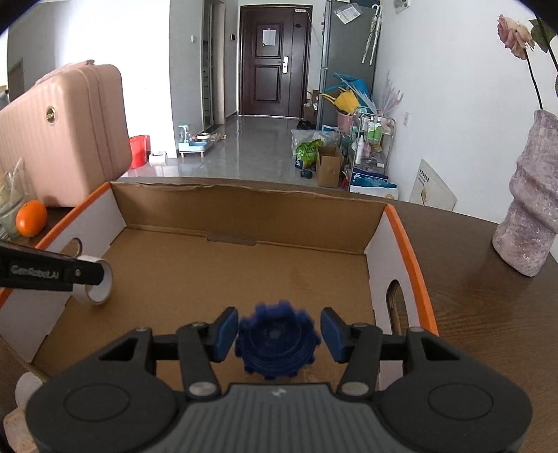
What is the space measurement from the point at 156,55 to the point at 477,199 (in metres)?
2.748

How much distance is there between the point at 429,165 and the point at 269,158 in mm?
1859

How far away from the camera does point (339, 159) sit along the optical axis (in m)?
1.913

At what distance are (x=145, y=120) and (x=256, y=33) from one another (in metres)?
2.599

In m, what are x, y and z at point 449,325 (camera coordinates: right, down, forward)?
(0.169, 0.074, 0.213)

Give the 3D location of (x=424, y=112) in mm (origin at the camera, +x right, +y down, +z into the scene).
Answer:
(763, -737, 1069)

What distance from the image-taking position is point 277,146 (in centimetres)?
289.8

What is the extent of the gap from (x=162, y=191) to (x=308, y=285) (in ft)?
0.624

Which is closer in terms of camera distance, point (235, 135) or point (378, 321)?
point (378, 321)

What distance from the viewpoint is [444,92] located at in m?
0.835

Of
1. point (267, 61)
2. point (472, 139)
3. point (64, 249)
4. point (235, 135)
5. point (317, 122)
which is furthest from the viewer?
point (267, 61)

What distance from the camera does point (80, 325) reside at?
0.620 feet

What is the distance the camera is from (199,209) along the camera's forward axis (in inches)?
10.83

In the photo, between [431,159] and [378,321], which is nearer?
[378,321]

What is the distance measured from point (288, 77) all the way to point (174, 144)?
249.3 centimetres

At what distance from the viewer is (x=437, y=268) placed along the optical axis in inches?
10.89

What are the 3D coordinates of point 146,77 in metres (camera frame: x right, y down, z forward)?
(-1.333, -1.736, 1.893)

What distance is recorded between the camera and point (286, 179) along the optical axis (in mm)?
2195

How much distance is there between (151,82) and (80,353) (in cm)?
273.9

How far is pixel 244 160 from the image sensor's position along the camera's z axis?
100.00 inches

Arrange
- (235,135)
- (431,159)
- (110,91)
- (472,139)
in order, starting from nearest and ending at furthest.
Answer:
(110,91), (472,139), (431,159), (235,135)

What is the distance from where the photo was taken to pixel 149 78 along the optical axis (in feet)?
6.229
